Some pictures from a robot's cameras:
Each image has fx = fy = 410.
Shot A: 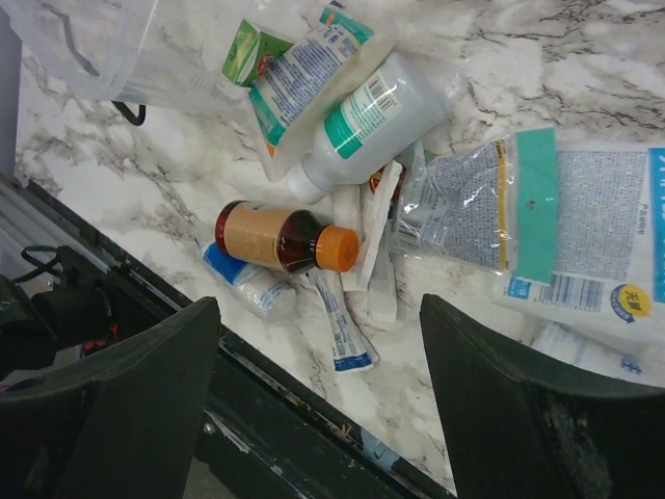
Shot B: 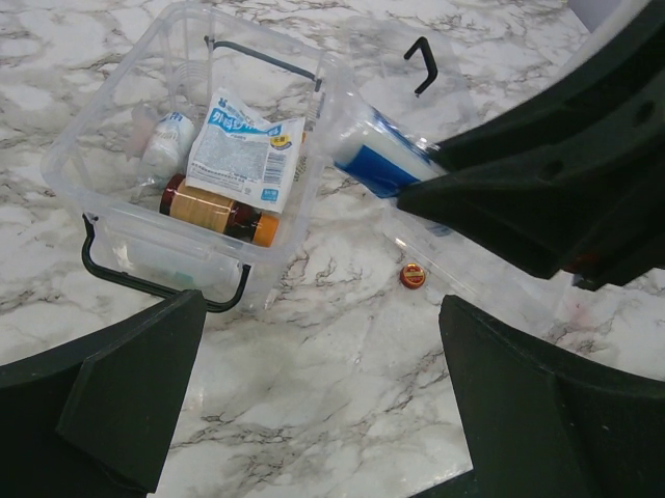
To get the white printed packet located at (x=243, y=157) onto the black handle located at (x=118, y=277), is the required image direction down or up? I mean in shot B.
down
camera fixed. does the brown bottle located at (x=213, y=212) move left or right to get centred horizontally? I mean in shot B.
right
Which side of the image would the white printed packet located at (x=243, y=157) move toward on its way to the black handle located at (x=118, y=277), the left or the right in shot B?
left
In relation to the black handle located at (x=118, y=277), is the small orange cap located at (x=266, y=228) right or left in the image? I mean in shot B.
right
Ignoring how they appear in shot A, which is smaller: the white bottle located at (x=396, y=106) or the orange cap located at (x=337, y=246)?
the orange cap
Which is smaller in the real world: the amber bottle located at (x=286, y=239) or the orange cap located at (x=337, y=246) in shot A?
the orange cap
